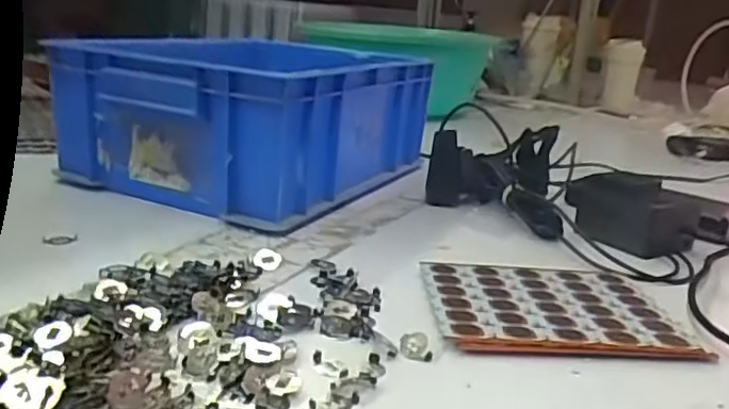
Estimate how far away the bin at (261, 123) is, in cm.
66.7
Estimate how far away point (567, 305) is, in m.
0.41
